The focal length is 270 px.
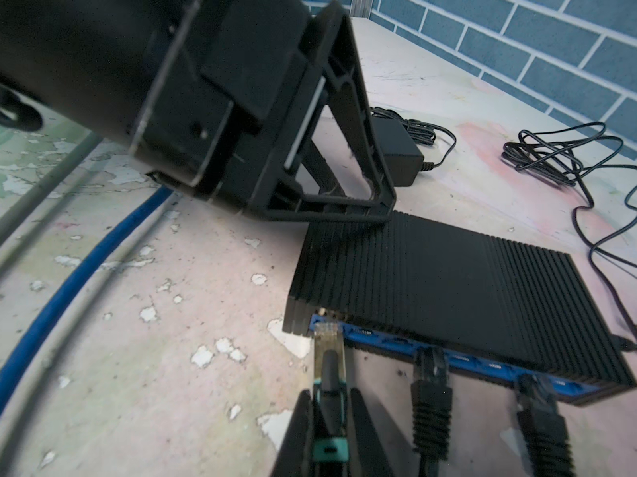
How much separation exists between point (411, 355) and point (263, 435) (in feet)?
0.21

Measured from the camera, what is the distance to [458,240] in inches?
5.53

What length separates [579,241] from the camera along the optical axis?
0.20 metres

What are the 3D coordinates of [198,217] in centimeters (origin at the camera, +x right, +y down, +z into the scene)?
(-6.8, -1.1, 15.7)

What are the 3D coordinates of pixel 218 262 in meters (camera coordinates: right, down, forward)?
(-0.051, 0.012, 0.139)

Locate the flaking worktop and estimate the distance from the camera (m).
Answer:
[146, 330], 0.113 m

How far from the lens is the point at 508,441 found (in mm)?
104

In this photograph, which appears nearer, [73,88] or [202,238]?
[73,88]

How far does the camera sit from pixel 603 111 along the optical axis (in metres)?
0.35

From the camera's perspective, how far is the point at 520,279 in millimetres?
126

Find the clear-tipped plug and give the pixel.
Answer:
(327, 343)

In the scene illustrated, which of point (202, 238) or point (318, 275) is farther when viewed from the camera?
point (202, 238)

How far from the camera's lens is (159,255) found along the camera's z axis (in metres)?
0.14

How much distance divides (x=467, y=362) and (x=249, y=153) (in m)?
0.11

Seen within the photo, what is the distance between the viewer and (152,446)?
8.9 centimetres

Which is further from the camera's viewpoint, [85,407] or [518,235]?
[518,235]

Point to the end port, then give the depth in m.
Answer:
[321, 319], 0.107 m

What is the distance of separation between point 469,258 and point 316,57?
0.363 feet

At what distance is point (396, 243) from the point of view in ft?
0.43

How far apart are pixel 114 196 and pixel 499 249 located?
21.4 centimetres

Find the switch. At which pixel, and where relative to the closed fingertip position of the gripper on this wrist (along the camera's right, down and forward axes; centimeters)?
(434, 280), offset (5.0, -3.6, 2.7)
